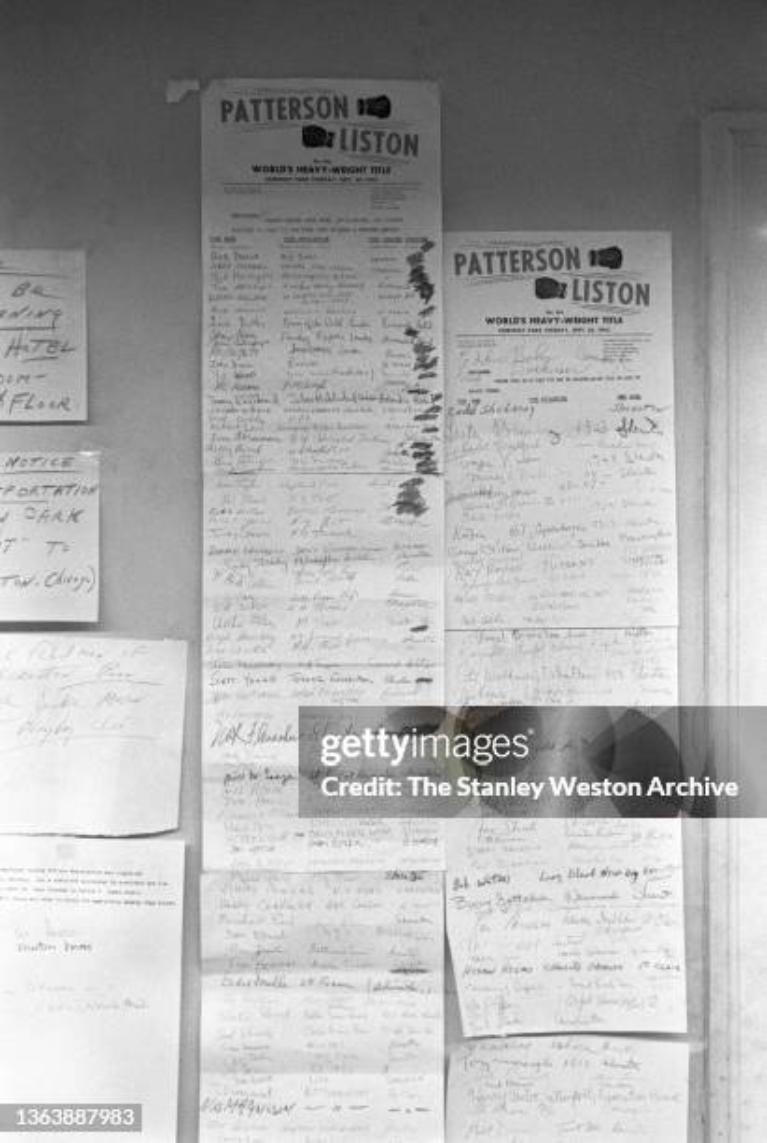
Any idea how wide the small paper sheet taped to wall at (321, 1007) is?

0.21 m

